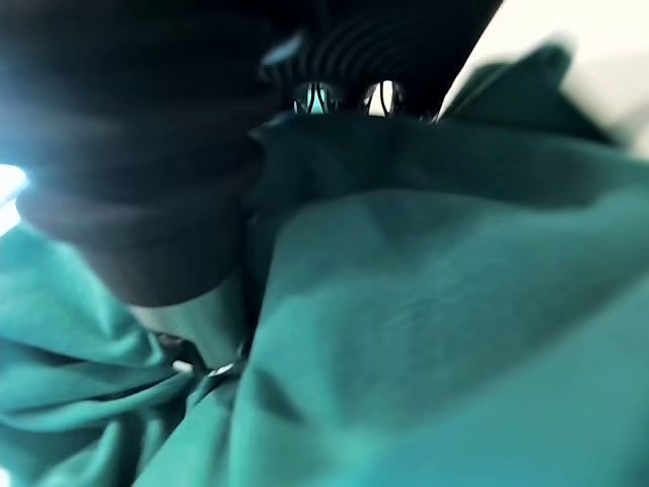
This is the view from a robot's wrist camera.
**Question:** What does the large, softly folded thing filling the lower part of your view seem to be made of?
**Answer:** Cloth

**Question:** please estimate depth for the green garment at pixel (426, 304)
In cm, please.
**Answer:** around 9.1 cm

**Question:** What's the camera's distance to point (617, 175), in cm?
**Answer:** around 10.5 cm

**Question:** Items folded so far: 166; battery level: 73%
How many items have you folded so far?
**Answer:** I have folded 166 items so far.

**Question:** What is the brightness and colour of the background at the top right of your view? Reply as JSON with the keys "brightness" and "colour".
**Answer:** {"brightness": "bright", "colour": "off-white"}

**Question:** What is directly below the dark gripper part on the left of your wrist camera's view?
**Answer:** Bunched green fabric

